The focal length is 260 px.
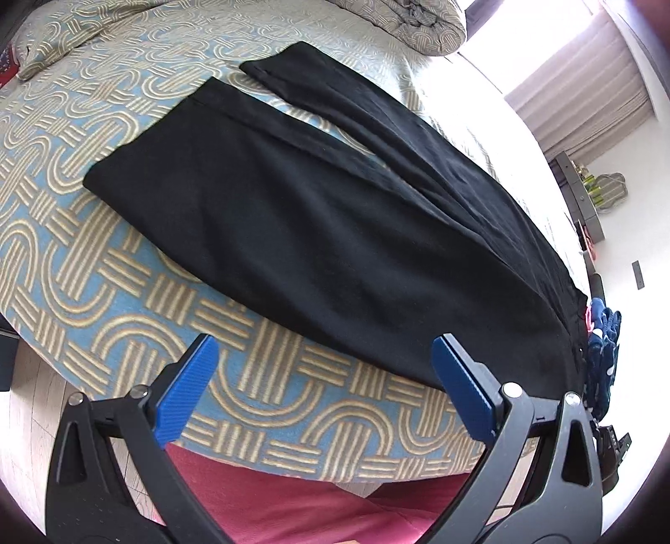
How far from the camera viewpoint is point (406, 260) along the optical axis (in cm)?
19.4

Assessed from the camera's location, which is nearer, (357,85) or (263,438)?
(263,438)

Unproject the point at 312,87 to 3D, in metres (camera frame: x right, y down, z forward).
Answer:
(-0.013, -0.193, 0.232)

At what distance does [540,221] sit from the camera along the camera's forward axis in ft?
1.429

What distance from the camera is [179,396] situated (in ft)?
0.232

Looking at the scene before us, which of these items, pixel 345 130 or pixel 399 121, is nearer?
pixel 345 130

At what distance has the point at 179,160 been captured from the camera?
0.474 ft

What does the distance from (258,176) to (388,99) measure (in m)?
0.260

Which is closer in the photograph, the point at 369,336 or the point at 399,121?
the point at 369,336

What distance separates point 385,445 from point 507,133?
3.089ft

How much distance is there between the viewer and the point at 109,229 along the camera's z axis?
11.4 cm

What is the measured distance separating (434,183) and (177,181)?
245mm

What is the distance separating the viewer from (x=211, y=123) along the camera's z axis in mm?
164

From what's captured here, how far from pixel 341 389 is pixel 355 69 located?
42.2 centimetres

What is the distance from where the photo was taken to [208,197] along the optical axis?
14.6 cm

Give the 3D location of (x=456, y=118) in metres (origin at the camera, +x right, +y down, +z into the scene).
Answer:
(0.272, -0.301, 0.417)

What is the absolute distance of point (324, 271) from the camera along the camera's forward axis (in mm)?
160
